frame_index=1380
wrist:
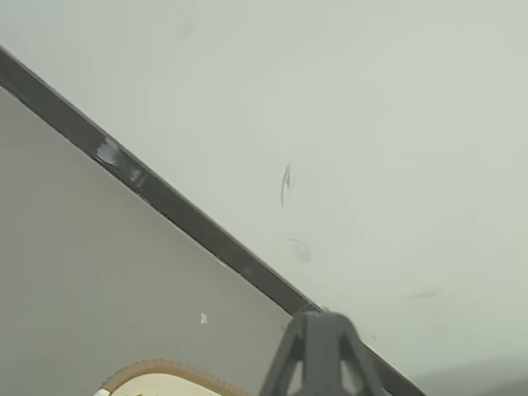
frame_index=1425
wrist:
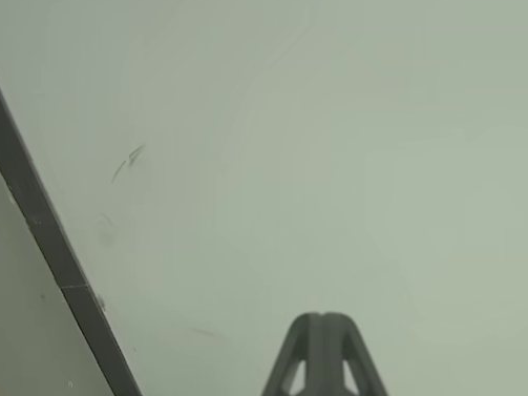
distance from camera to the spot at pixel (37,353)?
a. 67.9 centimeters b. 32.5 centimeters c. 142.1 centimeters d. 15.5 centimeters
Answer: a. 67.9 centimeters
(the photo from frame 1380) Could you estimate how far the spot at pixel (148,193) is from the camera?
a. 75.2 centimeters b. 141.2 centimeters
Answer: a. 75.2 centimeters
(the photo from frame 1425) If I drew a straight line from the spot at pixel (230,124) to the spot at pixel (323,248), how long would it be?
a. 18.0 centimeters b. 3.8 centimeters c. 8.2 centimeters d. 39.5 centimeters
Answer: a. 18.0 centimeters
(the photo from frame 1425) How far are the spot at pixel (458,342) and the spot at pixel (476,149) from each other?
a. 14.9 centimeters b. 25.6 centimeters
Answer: b. 25.6 centimeters
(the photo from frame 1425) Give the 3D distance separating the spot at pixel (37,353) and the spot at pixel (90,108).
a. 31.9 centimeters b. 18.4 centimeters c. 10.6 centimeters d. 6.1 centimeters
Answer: a. 31.9 centimeters
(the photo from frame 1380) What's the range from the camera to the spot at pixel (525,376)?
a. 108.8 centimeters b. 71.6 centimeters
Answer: b. 71.6 centimeters
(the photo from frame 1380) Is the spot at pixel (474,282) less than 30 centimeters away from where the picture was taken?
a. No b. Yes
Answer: a. No
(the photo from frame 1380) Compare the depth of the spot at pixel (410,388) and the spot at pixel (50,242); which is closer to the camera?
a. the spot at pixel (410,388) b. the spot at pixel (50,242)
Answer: b. the spot at pixel (50,242)
